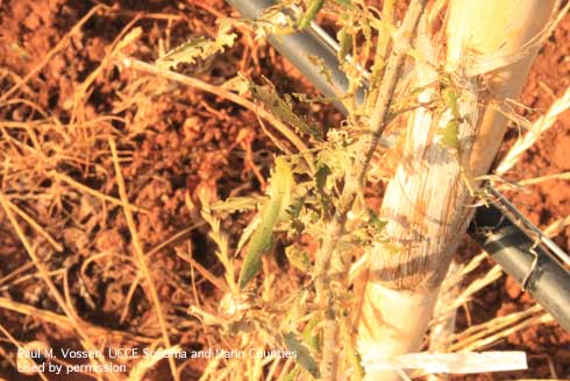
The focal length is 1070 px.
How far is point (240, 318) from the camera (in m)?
0.484
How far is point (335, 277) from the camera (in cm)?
51.6
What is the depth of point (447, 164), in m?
0.535
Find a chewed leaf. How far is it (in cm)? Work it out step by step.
Position in the image: (269, 219)
Edge pixels: (243, 287), (287, 163)
Size in pixels = √((287 - 243)² + (287 - 163)²) = 132 px
True size ≈ 4.9 cm
Depth = focal length · true size / size in pixels = 1070 · 4.9 / 132 = 39.7 cm
